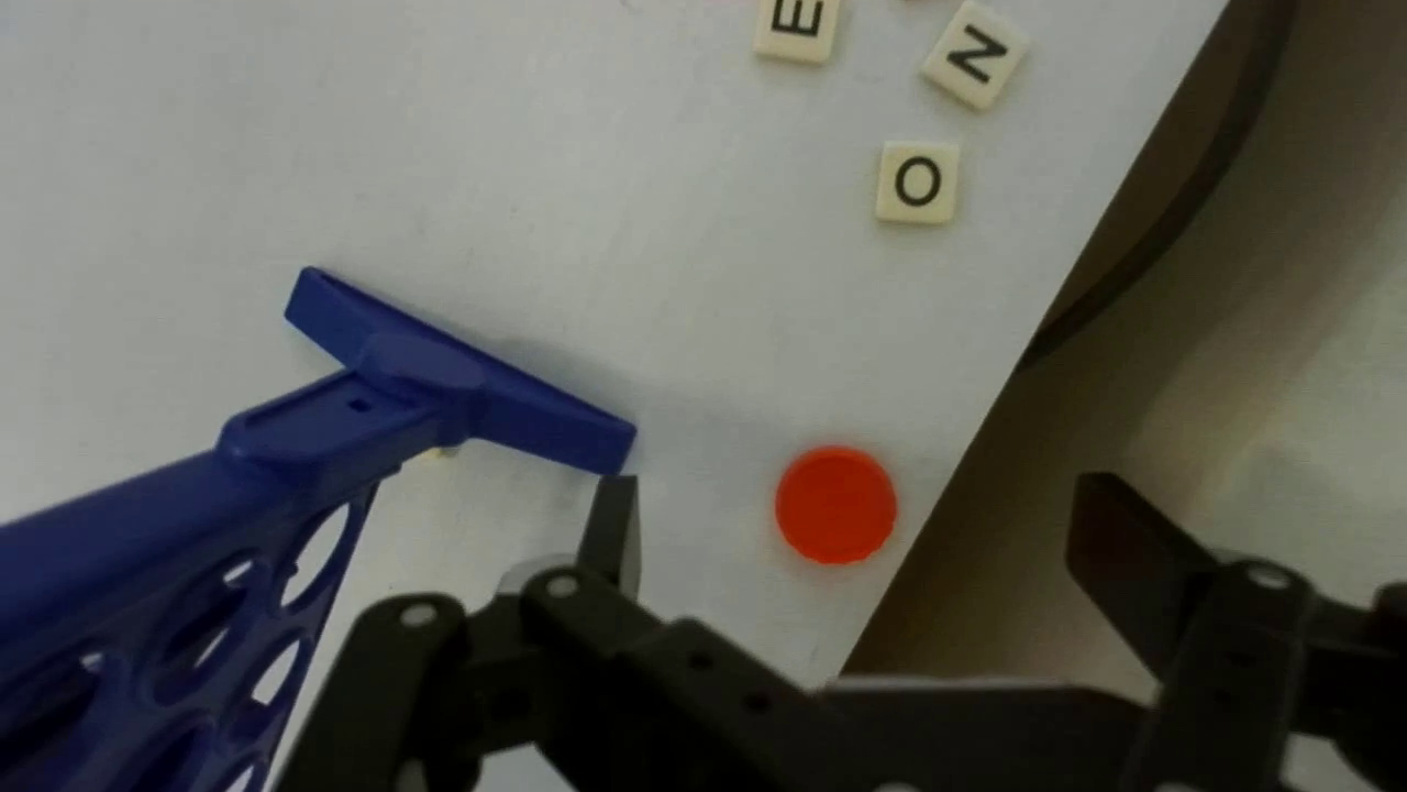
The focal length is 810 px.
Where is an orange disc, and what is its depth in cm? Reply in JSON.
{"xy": [838, 507], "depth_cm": 21.3}
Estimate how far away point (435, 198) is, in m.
0.213
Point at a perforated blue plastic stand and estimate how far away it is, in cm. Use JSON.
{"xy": [154, 619], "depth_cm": 11.8}
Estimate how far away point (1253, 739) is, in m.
0.077
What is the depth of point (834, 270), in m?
0.206
